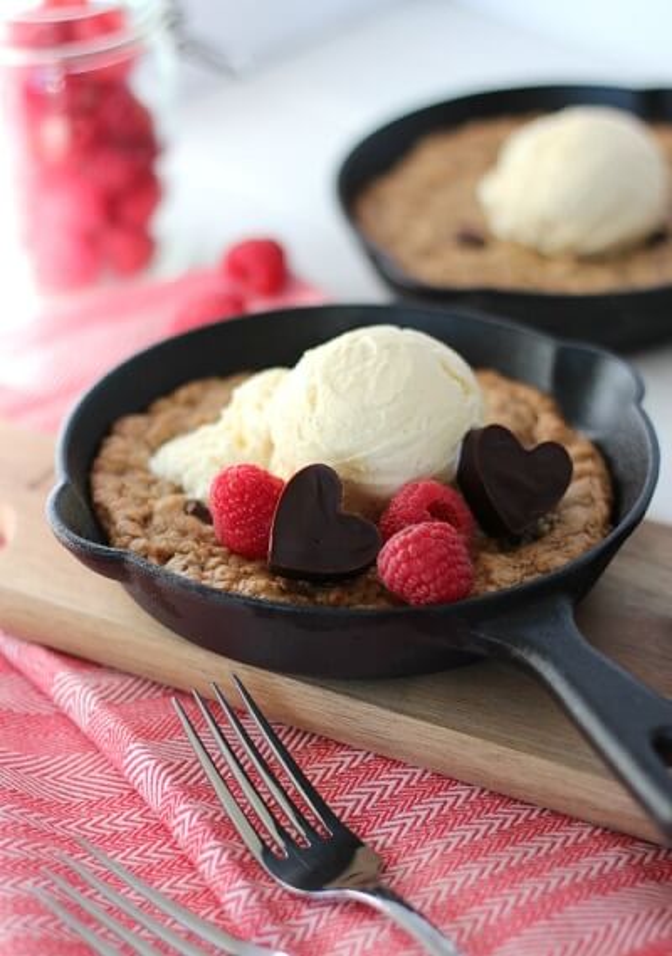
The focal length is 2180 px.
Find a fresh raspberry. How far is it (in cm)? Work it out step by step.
Location: (427, 565)
Edge pixels: (378, 558), (472, 570)
Size in the image = √((472 − 378)² + (570 − 558)²) = 95 px
Actual size ≈ 2.2 cm
Distance = focal length × actual size / size in the image = 2180 × 2.2 / 95 = 50.5 cm
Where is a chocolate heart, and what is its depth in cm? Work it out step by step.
Location: (320, 530)
Edge pixels: (293, 478), (343, 577)
Size in the image = √((343 − 293)² + (577 − 478)²) = 111 px
Actual size ≈ 2.7 cm
Distance = focal length × actual size / size in the image = 2180 × 2.7 / 111 = 53.0 cm
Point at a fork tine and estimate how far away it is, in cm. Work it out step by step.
Location: (222, 788)
Edge pixels: (173, 698), (262, 861)
Size in the image = √((262 − 173)² + (861 − 698)²) = 186 px
Actual size ≈ 4.3 cm
Distance = focal length × actual size / size in the image = 2180 × 4.3 / 186 = 50.4 cm
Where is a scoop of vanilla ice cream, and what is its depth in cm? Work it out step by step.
Location: (375, 409)
Edge pixels: (271, 424), (479, 393)
Size in the image = √((479 − 271)² + (424 − 393)²) = 210 px
Actual size ≈ 5.4 cm
Distance = focal length × actual size / size in the image = 2180 × 5.4 / 210 = 56.1 cm
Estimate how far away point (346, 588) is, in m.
0.531
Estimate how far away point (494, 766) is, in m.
0.512
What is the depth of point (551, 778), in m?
0.505
